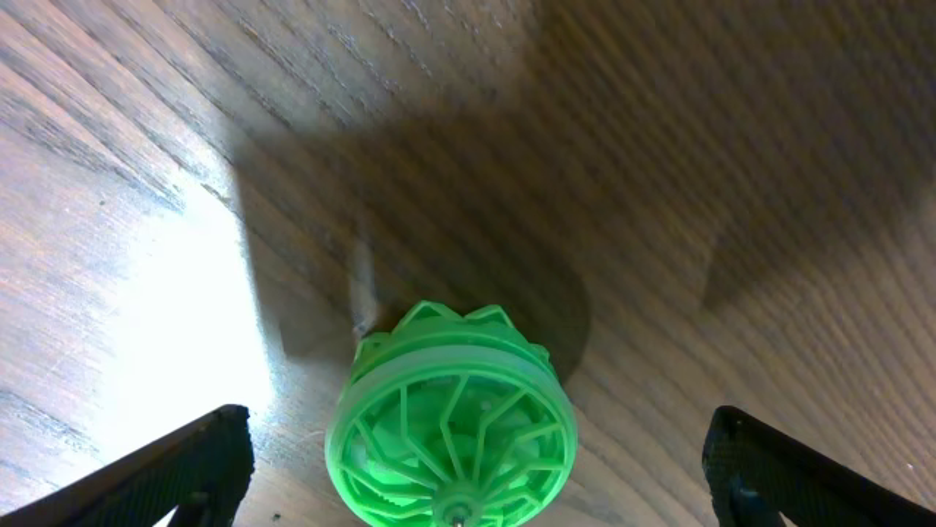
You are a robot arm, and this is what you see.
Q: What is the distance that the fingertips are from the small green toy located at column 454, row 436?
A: Roughly 0.4 centimeters.
